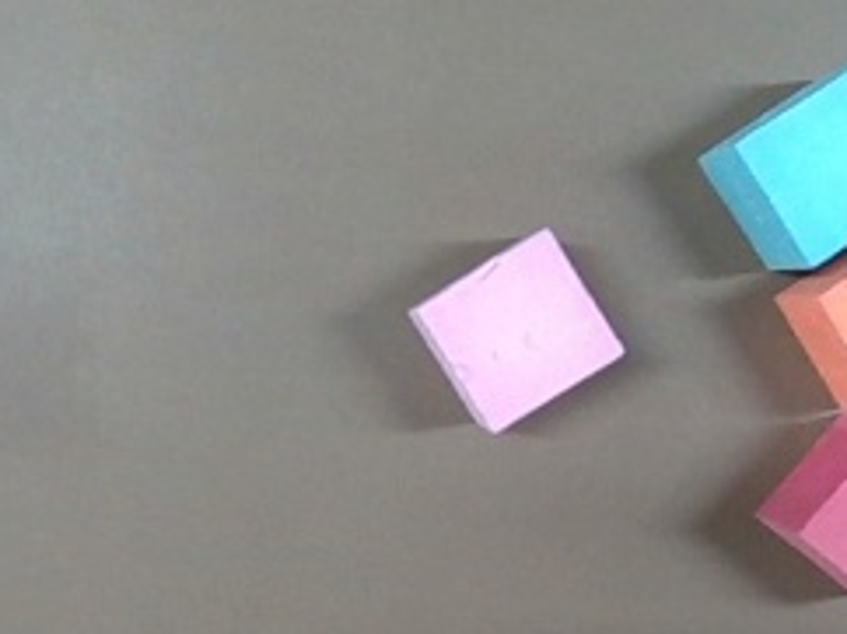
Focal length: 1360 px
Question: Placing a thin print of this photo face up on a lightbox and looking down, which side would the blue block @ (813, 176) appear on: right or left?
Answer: right

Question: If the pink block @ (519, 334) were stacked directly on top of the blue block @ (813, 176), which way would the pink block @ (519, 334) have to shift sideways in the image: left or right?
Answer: right

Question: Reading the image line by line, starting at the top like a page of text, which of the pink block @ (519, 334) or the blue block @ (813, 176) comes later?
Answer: the pink block

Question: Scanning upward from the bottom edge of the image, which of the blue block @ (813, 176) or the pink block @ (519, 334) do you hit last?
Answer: the blue block

